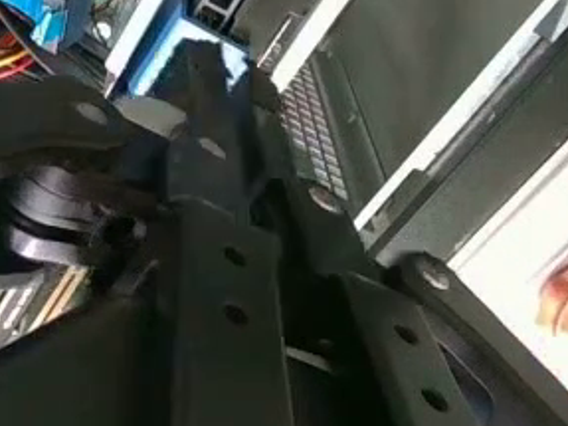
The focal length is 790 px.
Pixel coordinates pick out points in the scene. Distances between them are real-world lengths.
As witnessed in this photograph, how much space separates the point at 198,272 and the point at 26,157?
28 mm

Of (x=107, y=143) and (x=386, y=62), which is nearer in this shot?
(x=107, y=143)

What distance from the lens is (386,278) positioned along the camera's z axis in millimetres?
121

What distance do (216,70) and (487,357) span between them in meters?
0.07

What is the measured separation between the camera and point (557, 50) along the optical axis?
0.623ft

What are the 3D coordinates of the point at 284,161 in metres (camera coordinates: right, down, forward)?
(0.000, -0.009, 0.136)

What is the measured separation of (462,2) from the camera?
0.874 feet

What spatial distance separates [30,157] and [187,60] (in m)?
0.05

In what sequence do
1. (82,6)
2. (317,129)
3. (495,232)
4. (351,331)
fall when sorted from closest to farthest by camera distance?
1. (351,331)
2. (82,6)
3. (317,129)
4. (495,232)

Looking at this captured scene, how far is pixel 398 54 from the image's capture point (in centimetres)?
29.2

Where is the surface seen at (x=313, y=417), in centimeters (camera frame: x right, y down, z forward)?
(0.3, 2.2, 8.7)

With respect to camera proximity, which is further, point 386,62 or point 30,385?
point 386,62

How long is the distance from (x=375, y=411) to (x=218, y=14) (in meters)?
0.13

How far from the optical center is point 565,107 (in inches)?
7.75

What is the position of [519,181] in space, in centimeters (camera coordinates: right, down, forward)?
(5.9, -0.8, 20.9)

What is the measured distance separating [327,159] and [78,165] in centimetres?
17.7

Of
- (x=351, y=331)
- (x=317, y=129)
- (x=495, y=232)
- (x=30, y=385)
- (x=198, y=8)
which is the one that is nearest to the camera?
(x=30, y=385)

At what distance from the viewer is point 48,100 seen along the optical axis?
10.4cm

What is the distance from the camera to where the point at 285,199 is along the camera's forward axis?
0.13 m

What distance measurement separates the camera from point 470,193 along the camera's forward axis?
0.690ft

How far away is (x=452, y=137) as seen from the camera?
207 mm

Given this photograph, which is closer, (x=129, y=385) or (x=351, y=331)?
(x=129, y=385)

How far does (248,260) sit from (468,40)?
0.602 ft
